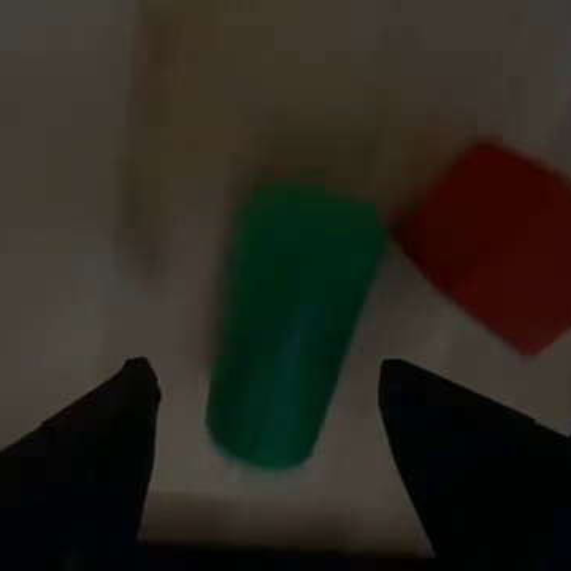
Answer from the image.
Find: distance between gripper tips and the red cube at (517, 243).
Answer:
5.6 centimetres
Tell me whether the green round bar at (291, 324) is above or below the gripper axis in the wrist view, and how far.
Answer:
up: 1.4 centimetres
How far laterally do the gripper fingers have to travel to be aligned with the green round bar at (291, 324)?
Answer:
right: 0.3 centimetres
